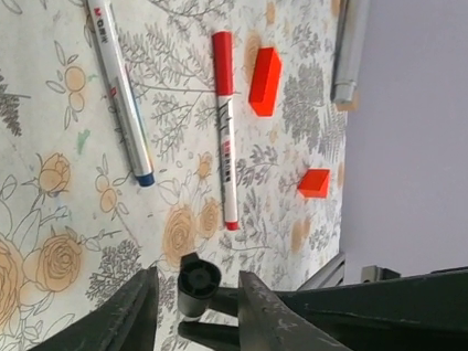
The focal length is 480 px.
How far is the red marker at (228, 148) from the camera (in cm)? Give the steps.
Actual span ≈ 14.1 cm
Edge pixels: (221, 31), (234, 229)
Span in the image = √((234 − 221)² + (229 − 31)²) = 198 px
Distance from the camera = focal length × actual span ÷ span in the image = 480 × 14.1 ÷ 198 = 34.2 cm
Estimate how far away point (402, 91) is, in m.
0.704
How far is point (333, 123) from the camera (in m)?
0.642
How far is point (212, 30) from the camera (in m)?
0.321
